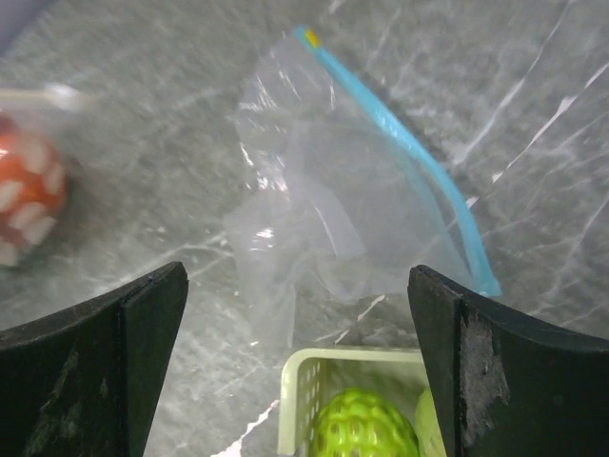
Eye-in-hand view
What is the projected distance from the fingertips to the bag seen at (352,205) along the approach direction?
=> 5.6 in
how much to nudge the hand left or right for the bumpy green fruit seen at (360,424)
=> right 1.4 in
Camera view: the bag seen at (352,205) left or right of the gripper?
=> right
